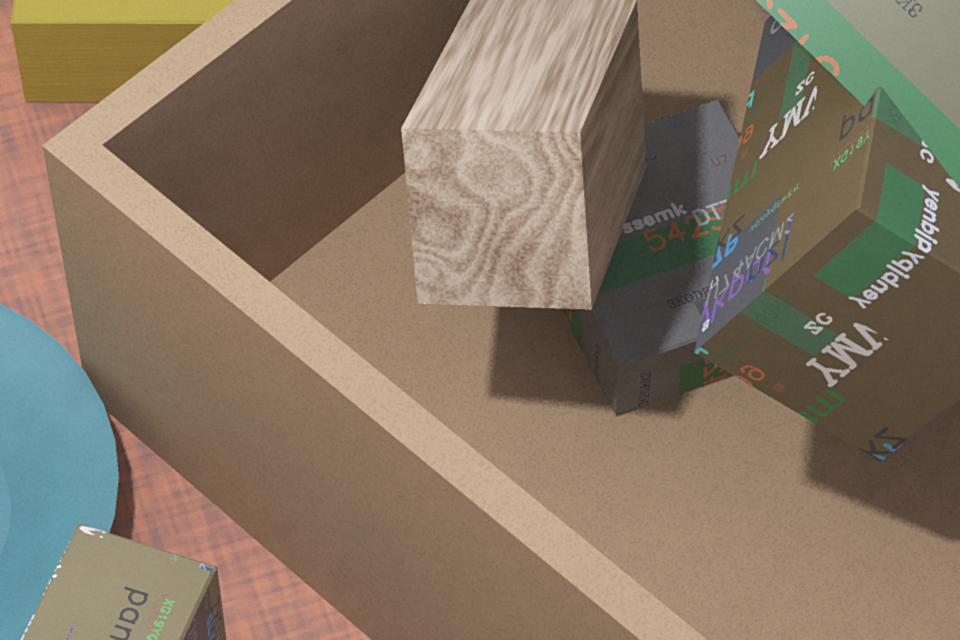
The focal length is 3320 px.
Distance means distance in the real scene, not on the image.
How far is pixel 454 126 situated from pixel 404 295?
4.57 inches

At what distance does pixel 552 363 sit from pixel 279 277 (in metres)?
0.088

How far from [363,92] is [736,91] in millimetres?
134

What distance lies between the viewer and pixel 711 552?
0.953 m

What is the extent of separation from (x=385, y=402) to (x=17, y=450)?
168 mm

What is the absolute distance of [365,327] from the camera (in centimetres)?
99.8

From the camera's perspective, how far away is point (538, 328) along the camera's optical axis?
998mm

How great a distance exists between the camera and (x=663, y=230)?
38.80 inches

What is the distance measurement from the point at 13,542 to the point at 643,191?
0.700 ft

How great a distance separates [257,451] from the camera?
91.4cm

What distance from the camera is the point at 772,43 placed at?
969 millimetres

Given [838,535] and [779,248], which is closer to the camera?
[779,248]

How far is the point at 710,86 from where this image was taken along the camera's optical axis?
1.051 m

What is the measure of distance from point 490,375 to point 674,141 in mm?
91

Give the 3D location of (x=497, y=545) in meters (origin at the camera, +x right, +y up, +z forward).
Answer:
(0.004, -0.056, 0.831)

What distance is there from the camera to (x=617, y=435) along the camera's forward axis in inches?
38.42

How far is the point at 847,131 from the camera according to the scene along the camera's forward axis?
878 mm

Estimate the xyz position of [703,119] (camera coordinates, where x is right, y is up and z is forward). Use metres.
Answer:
(0.068, 0.061, 1.010)

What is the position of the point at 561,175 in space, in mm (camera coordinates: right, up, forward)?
(22, 39, 897)

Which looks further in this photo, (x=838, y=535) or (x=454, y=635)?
(x=838, y=535)
